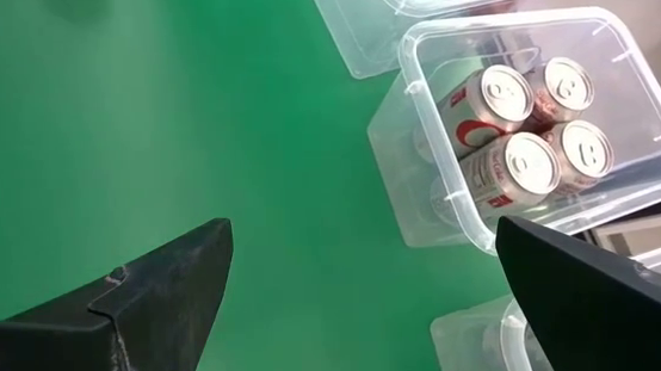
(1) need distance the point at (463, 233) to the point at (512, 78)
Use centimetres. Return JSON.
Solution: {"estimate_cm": 15.6}
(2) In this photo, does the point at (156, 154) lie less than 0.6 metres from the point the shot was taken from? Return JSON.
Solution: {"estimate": true}
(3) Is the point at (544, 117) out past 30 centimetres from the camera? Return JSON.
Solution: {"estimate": true}
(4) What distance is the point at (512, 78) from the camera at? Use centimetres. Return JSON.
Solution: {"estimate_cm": 34.1}
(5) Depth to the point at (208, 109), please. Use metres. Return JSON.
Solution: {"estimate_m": 0.389}
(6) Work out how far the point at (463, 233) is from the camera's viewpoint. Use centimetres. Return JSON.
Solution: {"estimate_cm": 28.9}
